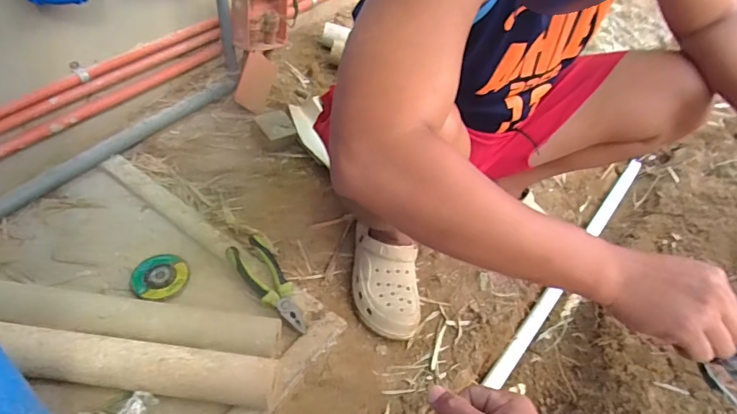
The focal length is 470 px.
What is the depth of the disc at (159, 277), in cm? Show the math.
Edges: (130, 277), (189, 277)
Real size parallel to the image plane ≈ 9.6 cm
Size in pixels = 189 - 130 = 59 px
Depth = focal length * real size / size in pixels = 470 * 9.6 / 59 = 76.5 cm
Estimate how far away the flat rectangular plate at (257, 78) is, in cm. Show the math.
Edges: (264, 55), (246, 109)
Real size parallel to the image plane ≈ 12.9 cm
Size in pixels = sqrt((264 - 246)^2 + (109 - 55)^2) = 57 px
Depth = focal length * real size / size in pixels = 470 * 12.9 / 57 = 106.4 cm
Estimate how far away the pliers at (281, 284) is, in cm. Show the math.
Edges: (231, 246), (303, 334)
Real size parallel to the image plane ≈ 18.2 cm
Size in pixels = sqrt((303 - 231)^2 + (334 - 246)^2) = 114 px
Depth = focal length * real size / size in pixels = 470 * 18.2 / 114 = 75.0 cm
